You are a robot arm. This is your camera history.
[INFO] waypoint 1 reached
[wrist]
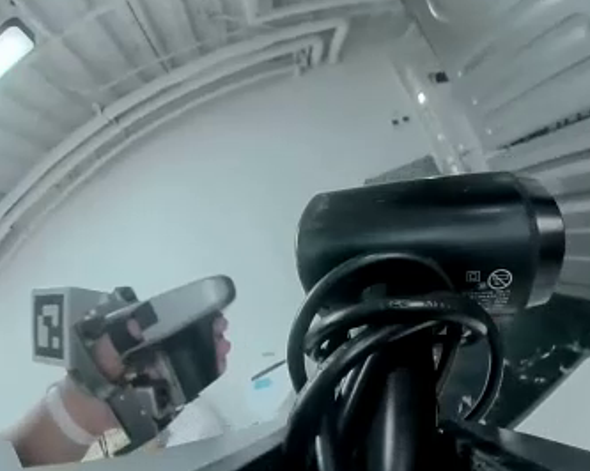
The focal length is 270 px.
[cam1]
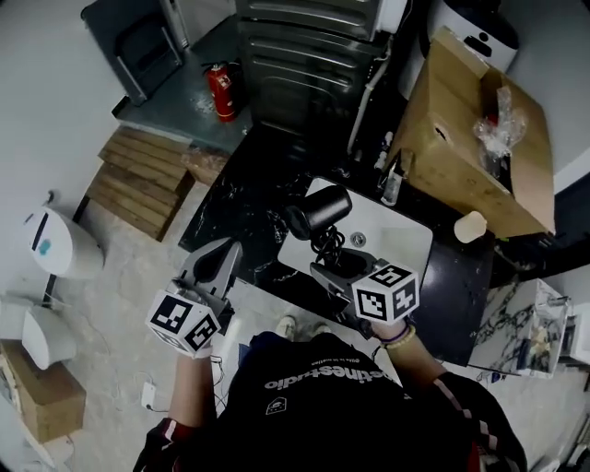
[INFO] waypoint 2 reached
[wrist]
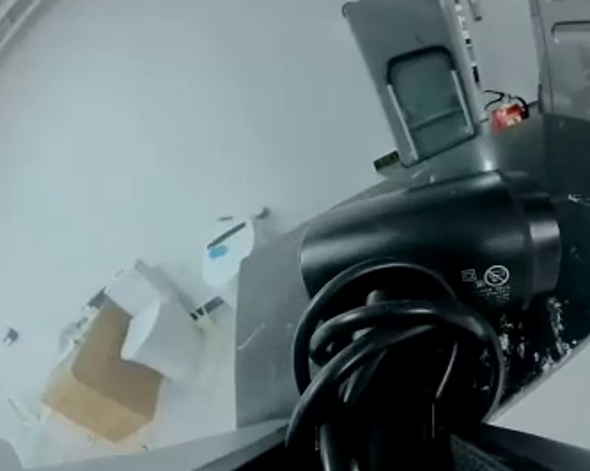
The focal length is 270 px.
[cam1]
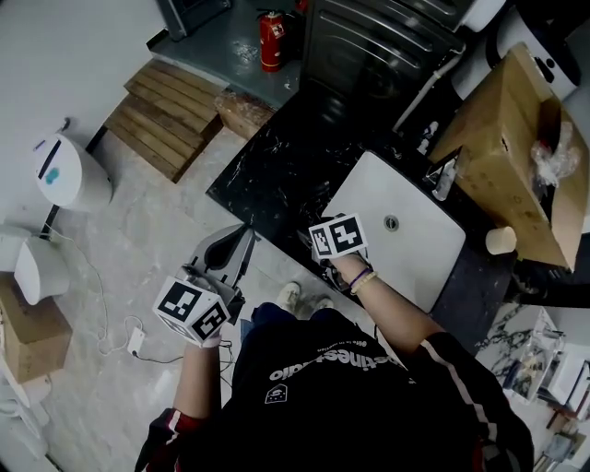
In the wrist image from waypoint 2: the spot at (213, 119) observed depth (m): 1.68
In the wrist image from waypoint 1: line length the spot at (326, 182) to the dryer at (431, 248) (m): 2.00
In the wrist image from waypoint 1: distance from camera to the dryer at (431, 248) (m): 0.10
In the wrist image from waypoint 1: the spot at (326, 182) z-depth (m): 2.05
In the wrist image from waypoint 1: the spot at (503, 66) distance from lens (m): 0.48
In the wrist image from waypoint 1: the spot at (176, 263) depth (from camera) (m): 2.04
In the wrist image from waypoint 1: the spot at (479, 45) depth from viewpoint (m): 0.53
